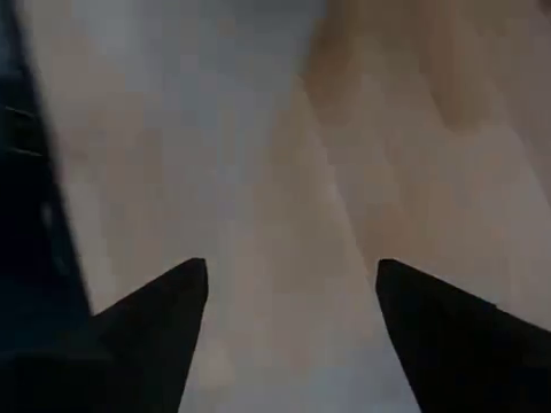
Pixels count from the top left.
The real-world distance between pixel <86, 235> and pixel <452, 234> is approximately 323 millimetres.
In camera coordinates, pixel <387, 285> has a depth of 102 millimetres.
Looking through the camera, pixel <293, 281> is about 303 millimetres away.
